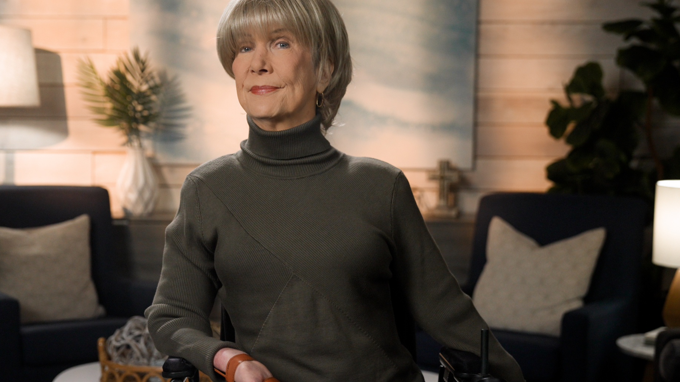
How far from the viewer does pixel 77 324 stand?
2674mm

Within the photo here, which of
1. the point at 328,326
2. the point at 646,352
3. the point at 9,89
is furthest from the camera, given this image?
the point at 9,89

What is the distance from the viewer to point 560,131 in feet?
11.0

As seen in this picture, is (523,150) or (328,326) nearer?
(328,326)

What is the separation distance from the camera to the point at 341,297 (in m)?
1.09

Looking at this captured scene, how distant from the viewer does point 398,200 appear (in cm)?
115

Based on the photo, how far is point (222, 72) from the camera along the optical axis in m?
3.55

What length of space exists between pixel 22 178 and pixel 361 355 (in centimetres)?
287

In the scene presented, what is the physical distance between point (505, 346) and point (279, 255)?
1.67 m

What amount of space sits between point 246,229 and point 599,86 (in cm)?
257

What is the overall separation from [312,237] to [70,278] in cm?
203

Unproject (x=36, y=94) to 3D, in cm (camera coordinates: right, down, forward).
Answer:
(-126, -40, 316)

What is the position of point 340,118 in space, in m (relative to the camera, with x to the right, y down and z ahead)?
(0.00, -0.13, 1.39)

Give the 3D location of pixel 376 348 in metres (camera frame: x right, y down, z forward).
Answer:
(0.05, 0.23, 1.12)

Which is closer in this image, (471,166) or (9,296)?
(9,296)

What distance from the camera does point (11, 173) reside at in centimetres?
351

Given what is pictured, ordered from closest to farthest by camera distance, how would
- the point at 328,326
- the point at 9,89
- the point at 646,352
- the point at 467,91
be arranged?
the point at 328,326
the point at 646,352
the point at 9,89
the point at 467,91

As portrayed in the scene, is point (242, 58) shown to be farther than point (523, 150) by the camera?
No

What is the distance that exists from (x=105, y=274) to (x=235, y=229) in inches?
84.2

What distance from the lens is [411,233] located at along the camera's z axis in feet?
3.77

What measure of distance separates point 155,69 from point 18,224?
0.97 m

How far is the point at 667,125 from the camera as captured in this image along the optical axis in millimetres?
3635

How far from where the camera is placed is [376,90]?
360cm
